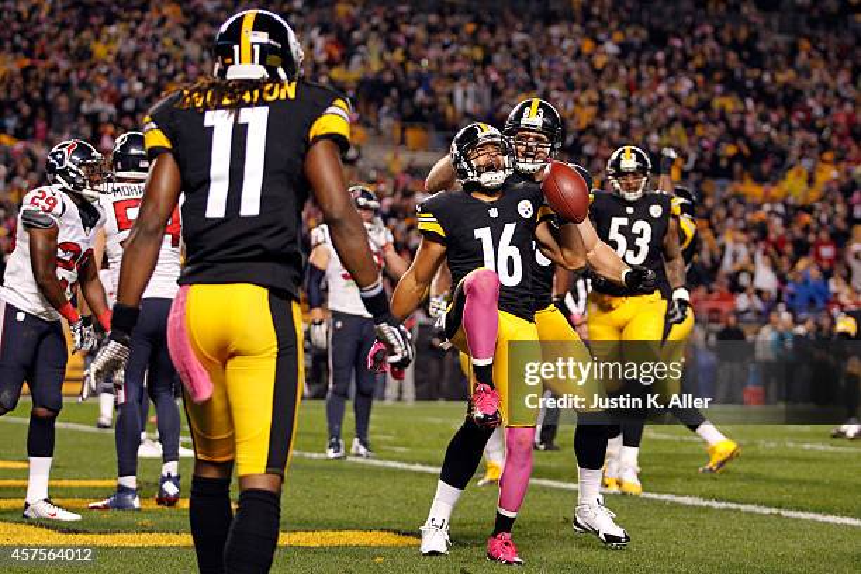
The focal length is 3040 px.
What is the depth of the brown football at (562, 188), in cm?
1302.3
